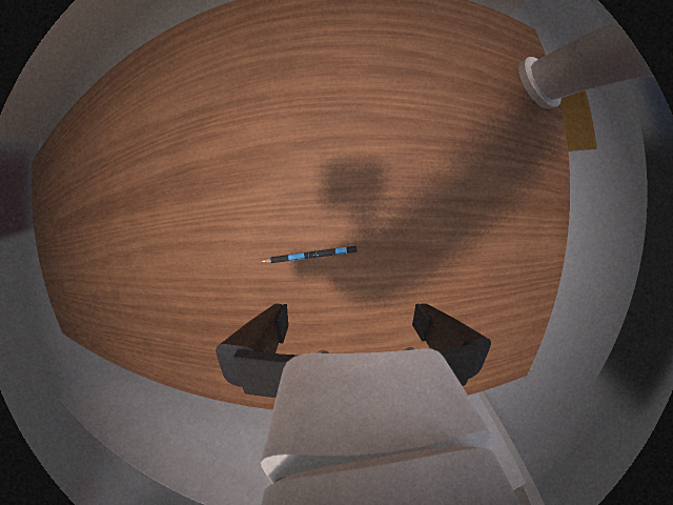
(1) Of the spot at <588, 250> and the pen near <311, 255>, which one is farther from the camera? Tell me briefly.
Solution: That would be the spot at <588, 250>.
(2) Of the spot at <570, 255> and the spot at <453, 297>, which one is farther from the camera? Tell me briefly.
Solution: That would be the spot at <570, 255>.
(3) Of the spot at <423, 75> and the spot at <515, 298>, which one is farther from the camera? Tell me briefly.
Solution: That would be the spot at <515, 298>.
(4) Can you tell how far the spot at <375, 338> is from the camera? Tell me briefly.
Solution: Maybe 288 mm.
(5) What's the depth of the spot at <138, 96> in this frame? Tell me briefly.
Solution: I'd estimate 206 mm.
